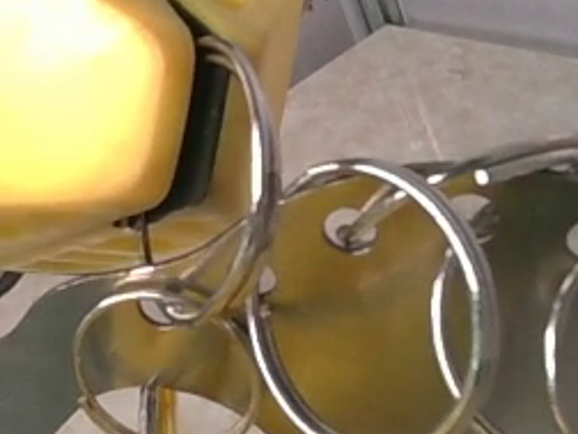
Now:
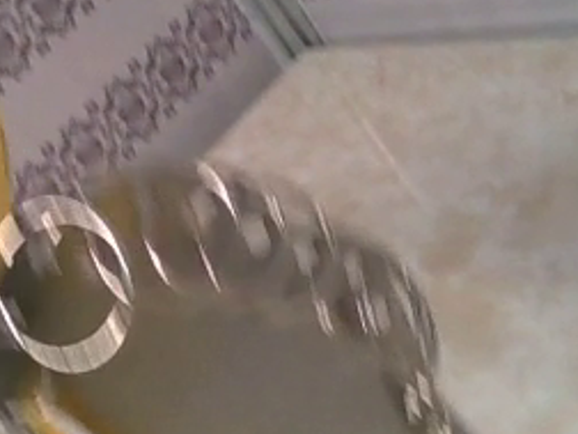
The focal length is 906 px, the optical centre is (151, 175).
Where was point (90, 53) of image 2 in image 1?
out of view
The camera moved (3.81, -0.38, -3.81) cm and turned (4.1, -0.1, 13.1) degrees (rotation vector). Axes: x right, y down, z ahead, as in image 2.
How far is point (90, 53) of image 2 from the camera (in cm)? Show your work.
Same point in image 1: out of view, so can't triangulate
Estimated depth ≈ 86.0 cm
